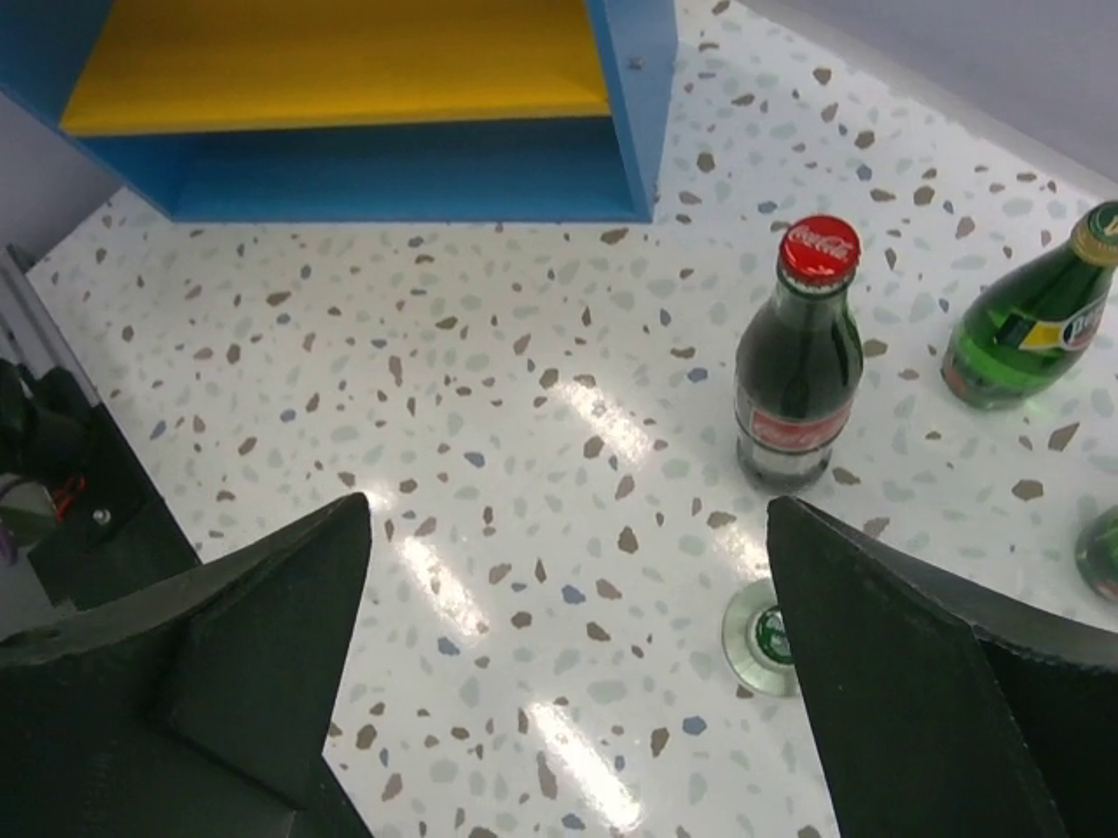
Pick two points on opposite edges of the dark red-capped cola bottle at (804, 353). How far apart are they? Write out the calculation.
Actual size ≈ 5.6 cm
Edges: (738, 353), (862, 353)
Size in pixels = 862 - 738 = 124 px
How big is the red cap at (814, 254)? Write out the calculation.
Actual size ≈ 2.7 cm
Edges: (779, 254), (860, 254)
Size in pixels = 860 - 779 = 81 px
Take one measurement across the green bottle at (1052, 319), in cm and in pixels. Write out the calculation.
Actual size ≈ 6.1 cm
Edges: (1015, 270), (1079, 355)
Size in pixels = √((1079 - 1015)² + (355 - 270)²) = 106 px
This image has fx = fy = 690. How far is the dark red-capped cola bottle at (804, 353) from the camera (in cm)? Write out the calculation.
Distance from the camera = focal length × actual size / size in pixels = 690 × 5.6 / 124 = 31.2 cm
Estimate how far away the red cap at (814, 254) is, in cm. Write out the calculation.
Distance from the camera = focal length × actual size / size in pixels = 690 × 2.7 / 81 = 23.0 cm
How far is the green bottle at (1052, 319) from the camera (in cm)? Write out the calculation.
Distance from the camera = focal length × actual size / size in pixels = 690 × 6.1 / 106 = 39.7 cm
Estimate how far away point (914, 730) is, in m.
0.09
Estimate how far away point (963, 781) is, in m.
0.07
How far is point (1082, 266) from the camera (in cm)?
33.6
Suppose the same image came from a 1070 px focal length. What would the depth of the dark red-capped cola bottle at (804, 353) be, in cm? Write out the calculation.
Distance from the camera = focal length × actual size / size in pixels = 1070 × 5.6 / 124 = 48.3 cm
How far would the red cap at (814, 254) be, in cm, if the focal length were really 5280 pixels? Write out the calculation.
Distance from the camera = focal length × actual size / size in pixels = 5280 × 2.7 / 81 = 176.0 cm
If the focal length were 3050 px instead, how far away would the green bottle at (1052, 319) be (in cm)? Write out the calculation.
Distance from the camera = focal length × actual size / size in pixels = 3050 × 6.1 / 106 = 175.5 cm
